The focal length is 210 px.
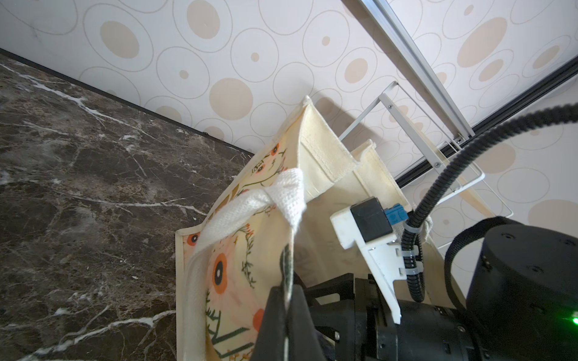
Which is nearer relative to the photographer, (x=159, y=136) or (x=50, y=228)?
(x=50, y=228)

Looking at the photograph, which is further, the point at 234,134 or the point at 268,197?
the point at 234,134

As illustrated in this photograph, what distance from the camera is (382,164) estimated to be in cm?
22.6

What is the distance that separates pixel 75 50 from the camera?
0.37 m

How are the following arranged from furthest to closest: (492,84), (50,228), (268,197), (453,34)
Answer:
(492,84), (453,34), (50,228), (268,197)

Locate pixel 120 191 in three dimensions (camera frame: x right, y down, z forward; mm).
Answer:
(-269, 16, 321)

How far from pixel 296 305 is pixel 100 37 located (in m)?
0.53

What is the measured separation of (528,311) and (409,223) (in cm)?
7.1

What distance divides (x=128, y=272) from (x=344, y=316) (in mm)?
283

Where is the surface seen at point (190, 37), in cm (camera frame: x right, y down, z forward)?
(-19.2, -26.0, 39.5)

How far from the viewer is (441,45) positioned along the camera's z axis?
1.648ft

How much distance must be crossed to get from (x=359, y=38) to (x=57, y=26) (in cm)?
56.3

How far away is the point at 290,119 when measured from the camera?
16.4 centimetres

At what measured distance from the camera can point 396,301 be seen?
0.500 feet

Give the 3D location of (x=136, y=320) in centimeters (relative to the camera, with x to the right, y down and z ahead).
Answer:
(-19.1, 16.4, 25.1)

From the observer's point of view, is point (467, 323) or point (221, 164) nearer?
point (467, 323)

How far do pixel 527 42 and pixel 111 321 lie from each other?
99.7 cm

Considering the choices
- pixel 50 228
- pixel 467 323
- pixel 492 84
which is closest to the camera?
pixel 467 323

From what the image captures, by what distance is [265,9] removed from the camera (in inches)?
15.31

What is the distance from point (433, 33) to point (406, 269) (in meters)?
0.55

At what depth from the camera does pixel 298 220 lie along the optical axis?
98 mm

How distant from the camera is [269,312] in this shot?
0.08m

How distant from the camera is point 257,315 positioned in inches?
4.06
